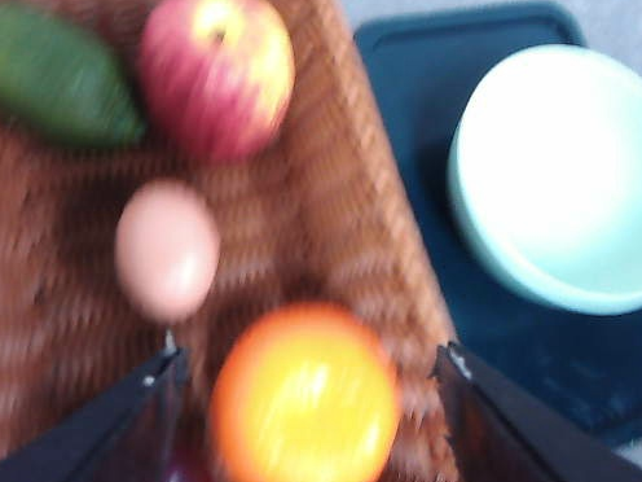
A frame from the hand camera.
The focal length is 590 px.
Query: distance camera point (49,458)
Result: 0.085 m
Query: What depth would a depth sensor at the camera report for point (453,16)?
Result: 0.379 m
Query: Is point (48,149) nearer to the camera than point (344,356), or the other way round?
Result: point (344,356)
Query: So how far away from us is point (413,175) in this picture?
Result: 0.347 m
Query: What's the depth to point (185,3)?
Result: 0.258 m
Query: What distance separates point (423,122) from the camera?
Result: 0.359 m
Query: If you measured straight from point (185,3) to point (48,149) with a ruler, what would you get?
Result: 0.102 m
